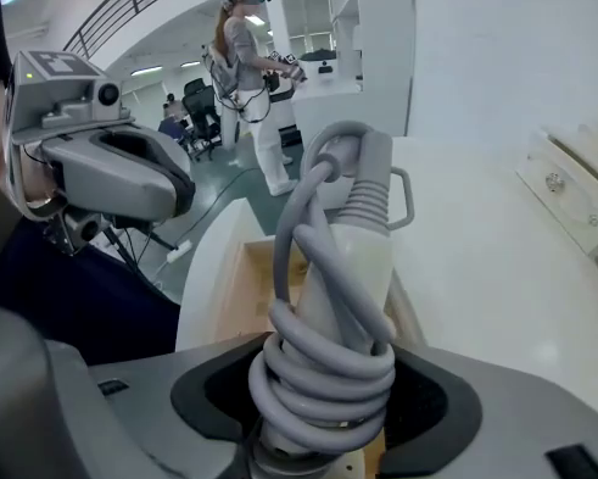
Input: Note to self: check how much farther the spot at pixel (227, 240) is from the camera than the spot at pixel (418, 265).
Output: Roughly 11.7 centimeters.
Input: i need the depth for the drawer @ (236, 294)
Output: Roughly 23.0 centimeters.
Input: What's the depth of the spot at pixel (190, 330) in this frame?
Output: Roughly 16.8 centimeters.
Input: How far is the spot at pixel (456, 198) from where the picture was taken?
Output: Roughly 15.9 centimeters.
